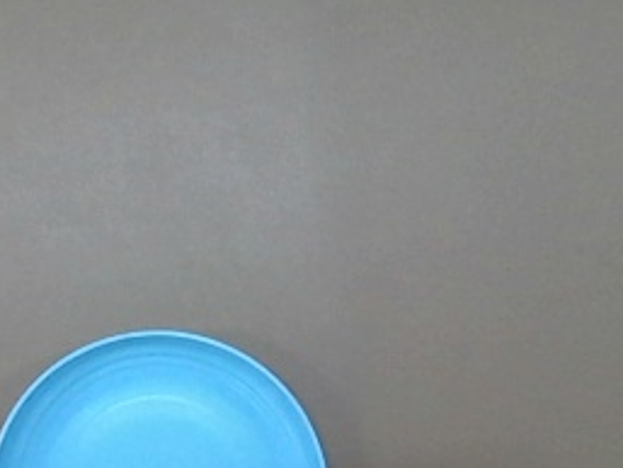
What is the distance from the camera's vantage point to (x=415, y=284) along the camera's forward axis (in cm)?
57.5

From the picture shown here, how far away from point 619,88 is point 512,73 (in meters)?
0.064

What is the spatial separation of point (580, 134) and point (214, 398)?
26.7 centimetres

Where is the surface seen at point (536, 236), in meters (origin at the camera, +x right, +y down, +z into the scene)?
(0.131, 0.003, 0.587)

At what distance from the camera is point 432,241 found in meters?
0.578

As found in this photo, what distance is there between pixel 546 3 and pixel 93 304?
1.051ft

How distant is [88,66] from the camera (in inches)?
21.98

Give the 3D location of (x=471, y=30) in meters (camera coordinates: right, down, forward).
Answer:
(0.091, -0.118, 0.591)

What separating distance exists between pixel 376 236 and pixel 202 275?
0.347 feet

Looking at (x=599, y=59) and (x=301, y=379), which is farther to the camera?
(x=599, y=59)

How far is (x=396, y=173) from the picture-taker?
0.578 m

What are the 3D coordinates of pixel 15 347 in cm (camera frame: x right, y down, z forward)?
(-17.6, 6.7, 53.8)

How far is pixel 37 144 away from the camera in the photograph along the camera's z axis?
0.550 metres

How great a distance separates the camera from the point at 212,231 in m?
0.561

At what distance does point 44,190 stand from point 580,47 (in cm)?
32.7

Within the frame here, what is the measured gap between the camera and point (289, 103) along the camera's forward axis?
57.3 centimetres

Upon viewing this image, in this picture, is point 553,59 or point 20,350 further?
point 553,59

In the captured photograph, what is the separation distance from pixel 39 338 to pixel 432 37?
11.51 inches

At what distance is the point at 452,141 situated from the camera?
0.584 metres

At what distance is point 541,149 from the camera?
0.592 metres
